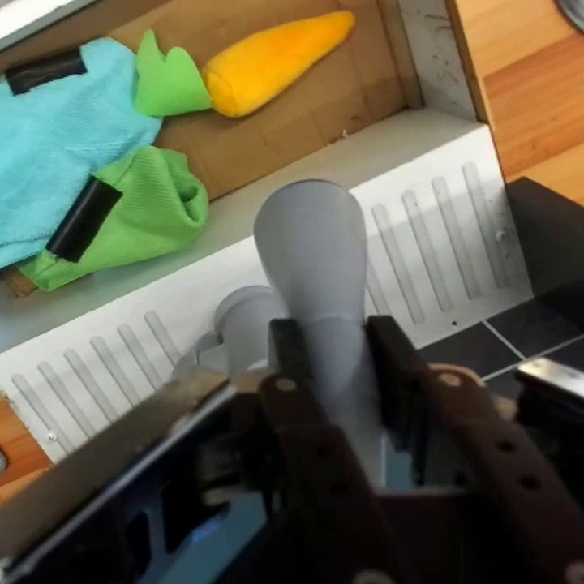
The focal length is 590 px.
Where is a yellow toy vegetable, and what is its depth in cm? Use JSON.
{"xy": [262, 63], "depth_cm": 36.1}
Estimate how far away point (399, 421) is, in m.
0.141
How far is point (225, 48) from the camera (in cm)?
37.2
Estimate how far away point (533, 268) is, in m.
0.356
